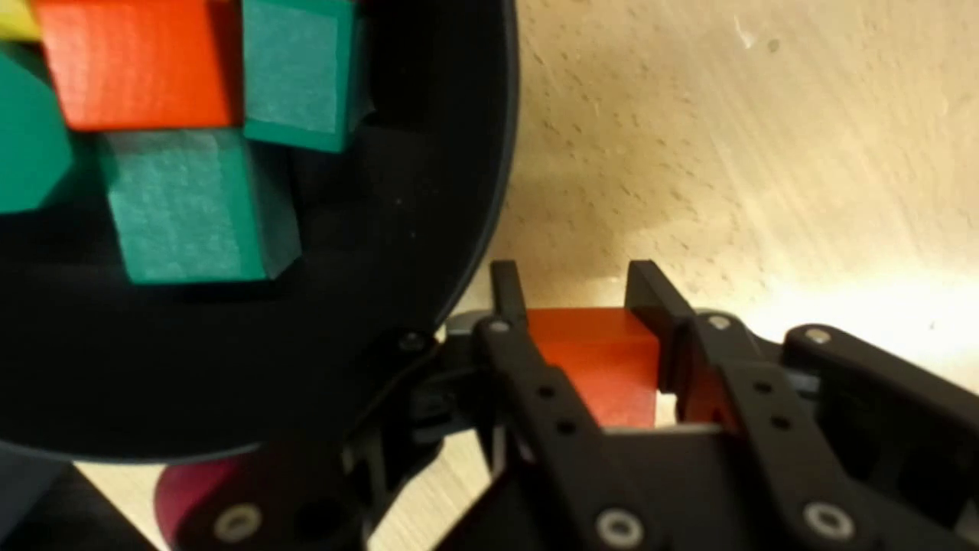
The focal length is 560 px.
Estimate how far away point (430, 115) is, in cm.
15.8
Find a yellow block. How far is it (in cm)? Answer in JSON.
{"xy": [21, 25], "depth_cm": 12.4}
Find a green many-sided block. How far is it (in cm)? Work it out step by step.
Pixel: (199, 182)
Edges: (198, 130), (205, 282)
Span in pixels = √((205 - 198)² + (282 - 130)²) = 152 px
Real span ≈ 3.9 cm
Depth = focal length · real span / span in pixels = 560 · 3.9 / 152 = 14.4 cm
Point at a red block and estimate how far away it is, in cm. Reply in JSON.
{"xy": [144, 54], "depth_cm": 12.1}
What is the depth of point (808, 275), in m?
0.19
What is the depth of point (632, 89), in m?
0.17
